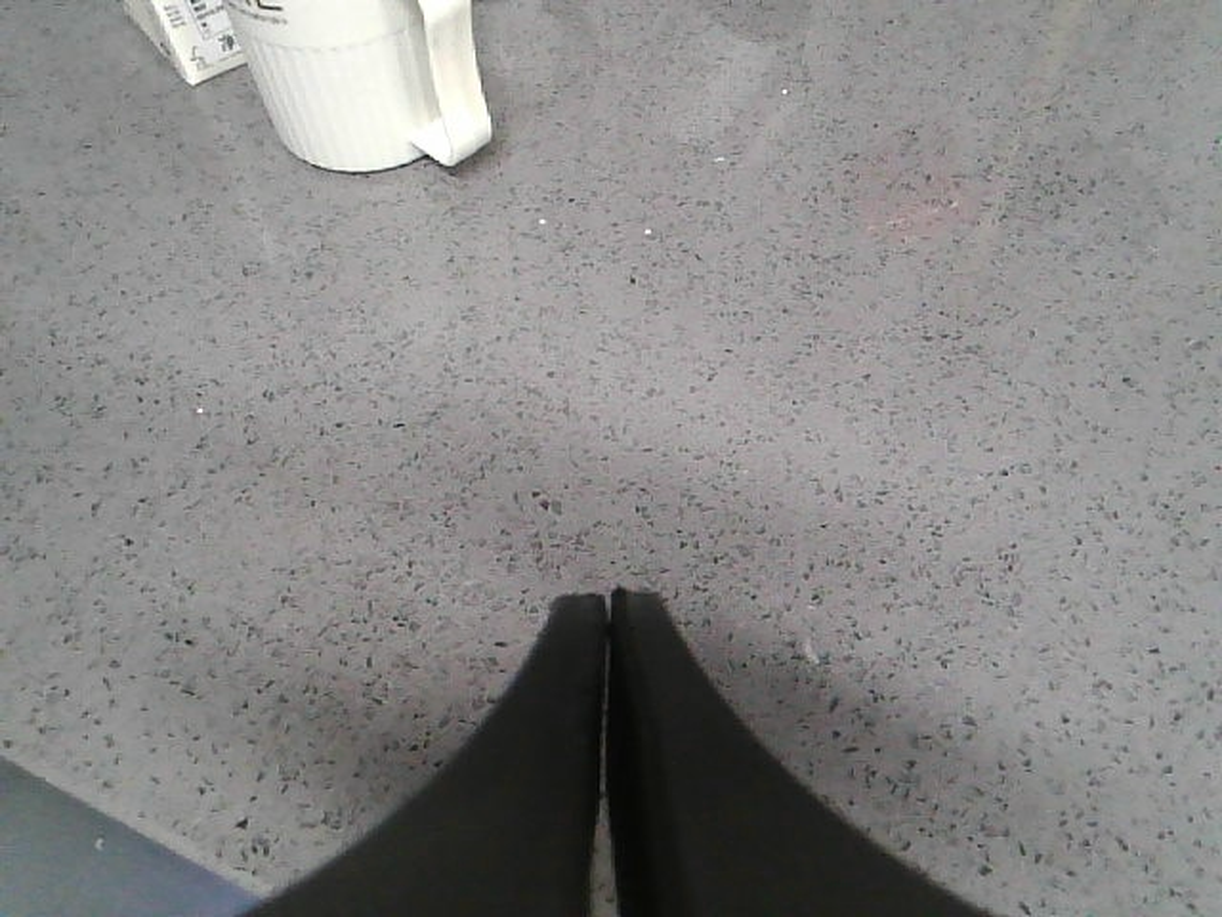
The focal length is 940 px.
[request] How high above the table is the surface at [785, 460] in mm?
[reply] 0 mm
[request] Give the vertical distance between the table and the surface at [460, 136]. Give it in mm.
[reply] 19 mm
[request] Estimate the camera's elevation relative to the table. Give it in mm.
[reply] 236 mm
